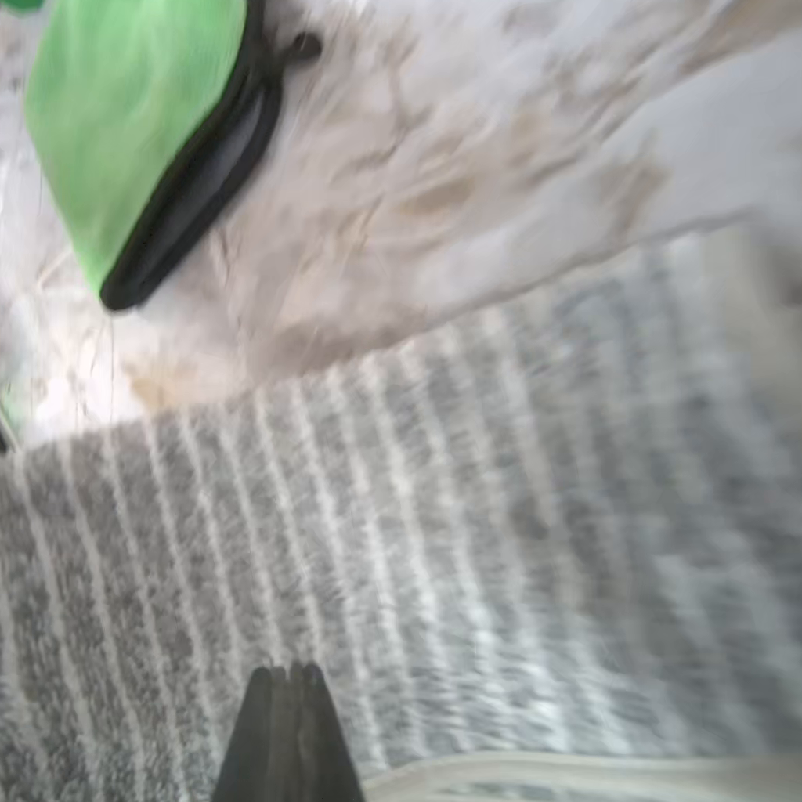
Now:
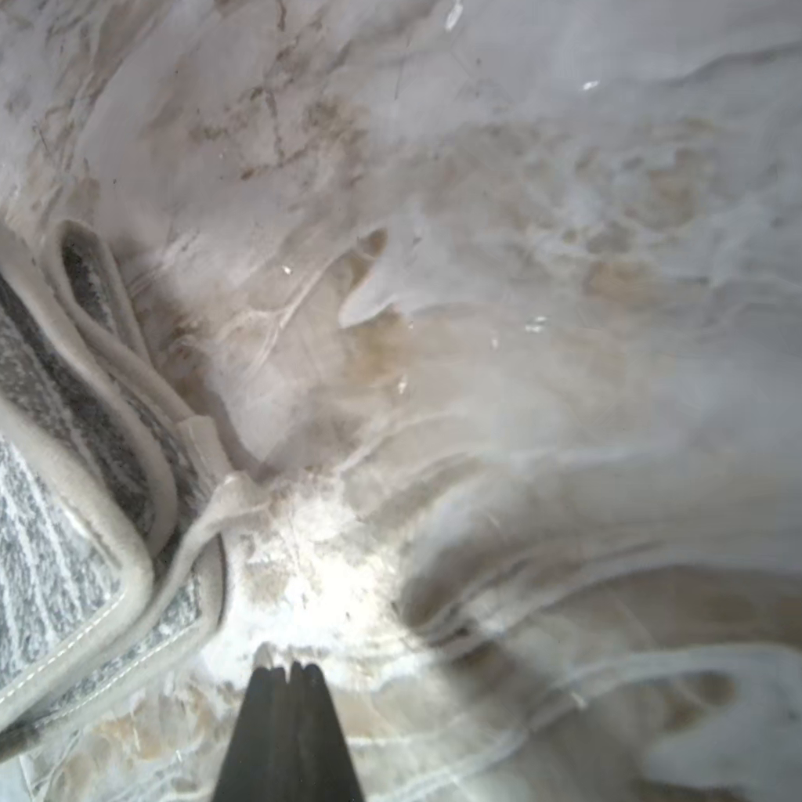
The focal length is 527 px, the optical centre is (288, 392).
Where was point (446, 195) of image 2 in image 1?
out of view
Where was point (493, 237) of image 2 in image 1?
out of view
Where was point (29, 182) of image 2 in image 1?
[522, 130]
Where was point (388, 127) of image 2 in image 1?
out of view
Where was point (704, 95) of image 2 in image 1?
out of view
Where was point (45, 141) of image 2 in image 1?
[574, 89]
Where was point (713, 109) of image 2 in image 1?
out of view
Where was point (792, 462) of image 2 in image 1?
out of view
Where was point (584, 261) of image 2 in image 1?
out of view
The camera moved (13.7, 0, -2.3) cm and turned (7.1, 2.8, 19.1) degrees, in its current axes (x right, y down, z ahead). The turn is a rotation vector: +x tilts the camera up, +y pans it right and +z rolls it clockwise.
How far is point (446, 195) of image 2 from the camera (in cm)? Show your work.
Same point in image 1: out of view, so can't triangulate
Depth ≈ 10.6 cm
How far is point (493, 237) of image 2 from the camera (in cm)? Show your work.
Same point in image 1: out of view, so can't triangulate
Depth ≈ 10.1 cm
